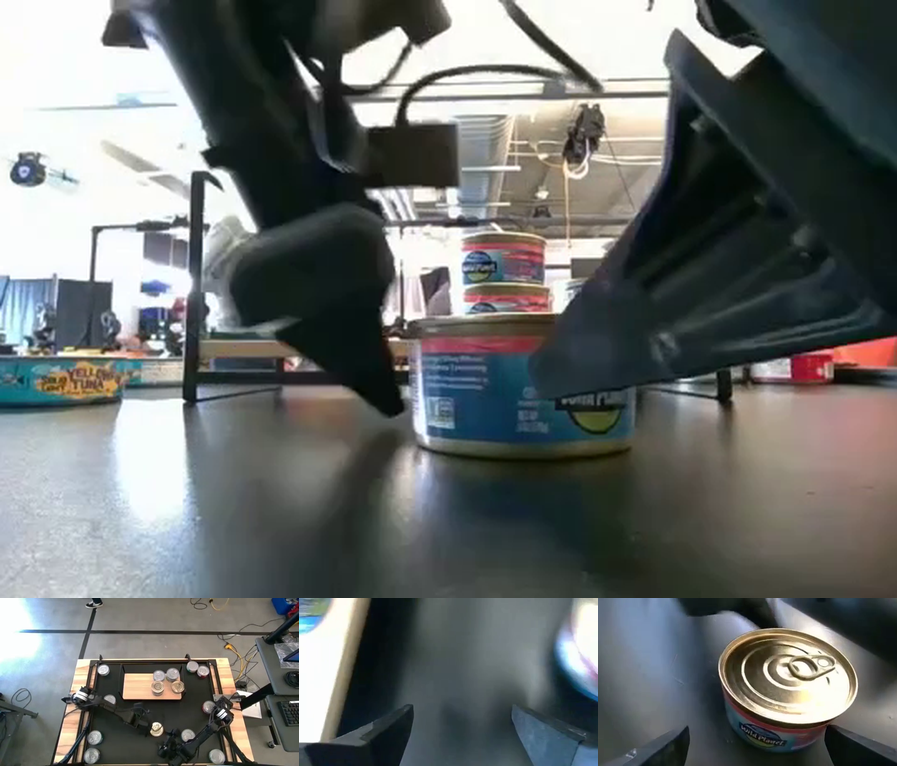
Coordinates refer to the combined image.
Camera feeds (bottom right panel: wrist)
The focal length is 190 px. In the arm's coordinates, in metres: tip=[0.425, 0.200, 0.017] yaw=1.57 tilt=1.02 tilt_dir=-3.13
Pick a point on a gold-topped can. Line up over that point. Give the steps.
Gold-topped can: at (789, 686)
Where the gripper would land: (762, 736)
Gap right in the image ≈ 0.015 m
Gap up in the image ≈ 0.022 m
Image right, in the arm's axes = (cos(yaw), sin(yaw)) = (cos(1.57), sin(1.57)) = (0.001, 1.000)
Image up, in the arm's axes = (-sin(yaw), cos(yaw)) = (-1.000, 0.001)
Move = gap right × image right + gap up × image up = 0.015 × (0.001, 1.000) + 0.022 × (-1.000, 0.001) = (-0.022, 0.015) m
Target = tip + move = (0.425, 0.200) + (-0.022, 0.015) = (0.403, 0.215) m
Distance to move = √((-0.022)² + 0.015²) = 0.027 m
Already lined up (within 0.02 m)? 0.027 ≥ 0.02, so no
